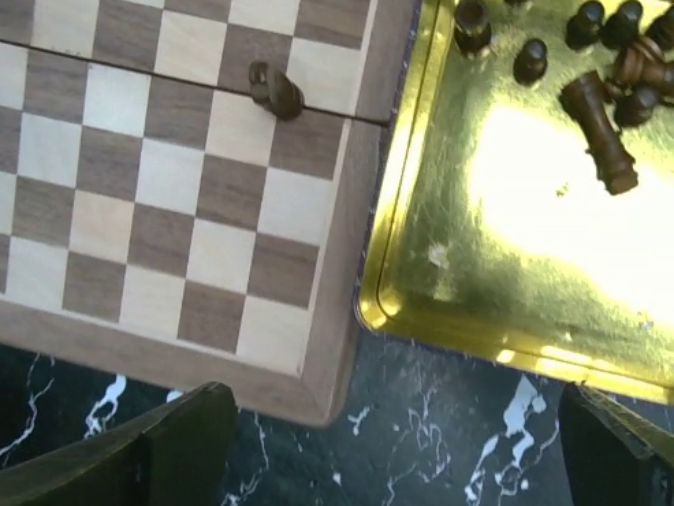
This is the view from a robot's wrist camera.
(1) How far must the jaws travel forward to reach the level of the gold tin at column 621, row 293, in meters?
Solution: 0.109 m
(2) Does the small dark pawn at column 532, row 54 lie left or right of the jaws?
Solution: right
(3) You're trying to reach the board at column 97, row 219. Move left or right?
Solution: left
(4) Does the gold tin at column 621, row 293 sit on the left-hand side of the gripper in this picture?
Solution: nope
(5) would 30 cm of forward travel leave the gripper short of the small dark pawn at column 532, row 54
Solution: nope
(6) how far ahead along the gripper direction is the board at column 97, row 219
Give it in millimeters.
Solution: 140 mm
